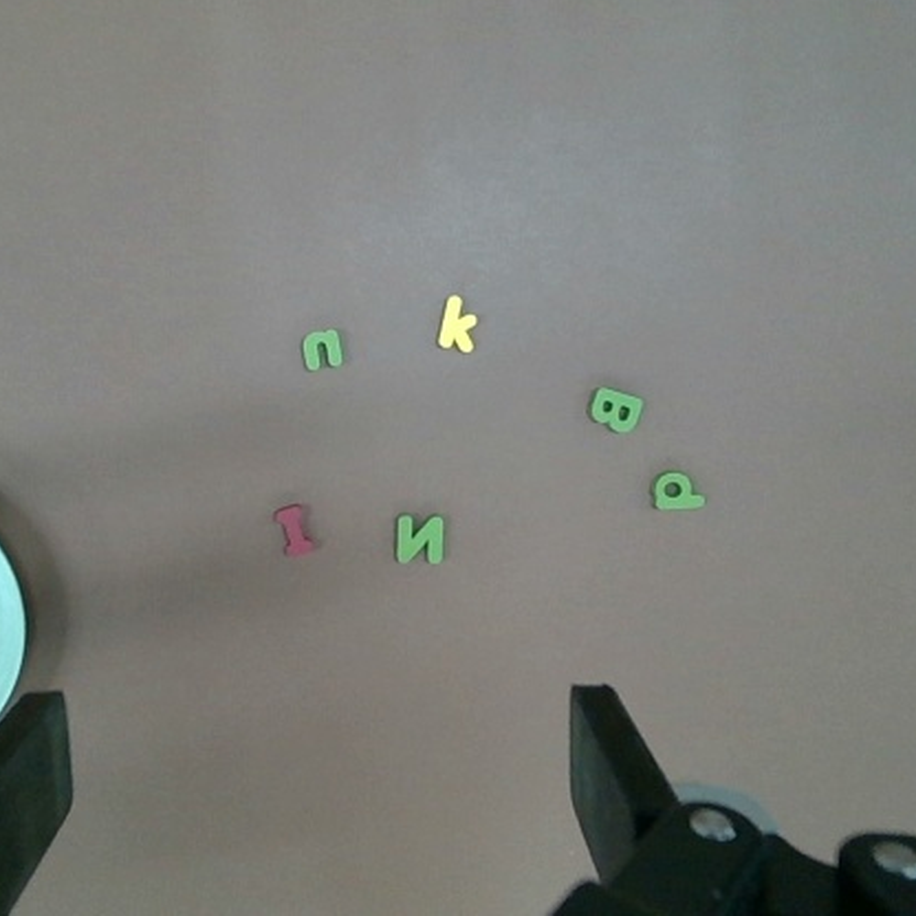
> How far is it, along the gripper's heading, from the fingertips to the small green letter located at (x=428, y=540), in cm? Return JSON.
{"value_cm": 39.2}
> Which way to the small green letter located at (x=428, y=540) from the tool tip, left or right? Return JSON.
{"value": "right"}
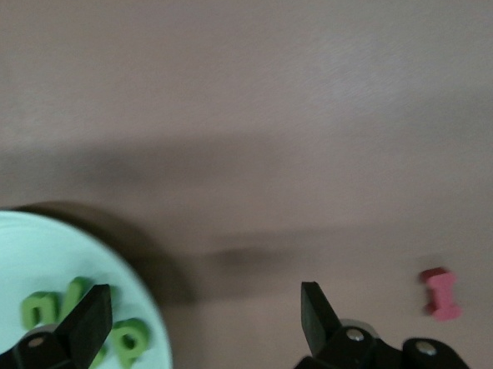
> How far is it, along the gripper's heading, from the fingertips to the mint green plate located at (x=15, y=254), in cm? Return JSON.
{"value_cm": 5.7}
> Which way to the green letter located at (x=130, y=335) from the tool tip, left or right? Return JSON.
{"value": "left"}
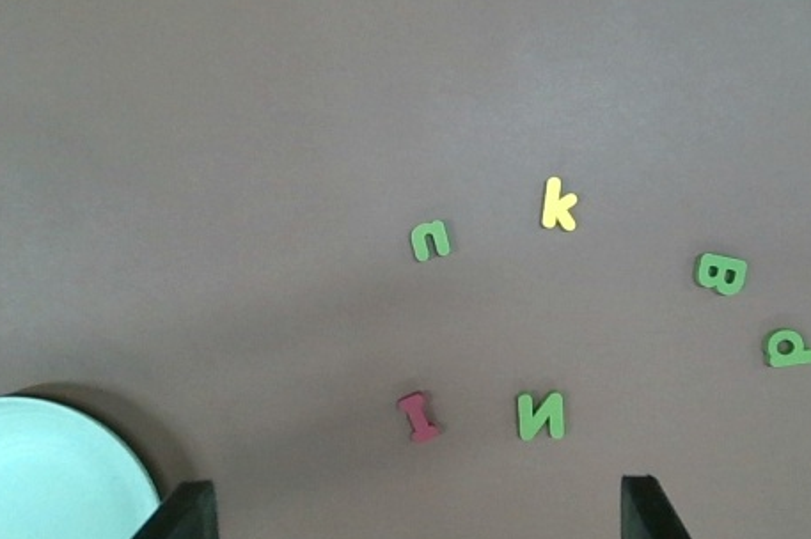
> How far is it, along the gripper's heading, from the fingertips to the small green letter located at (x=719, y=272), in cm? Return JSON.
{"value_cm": 29.2}
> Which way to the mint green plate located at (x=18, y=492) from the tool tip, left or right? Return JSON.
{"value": "left"}
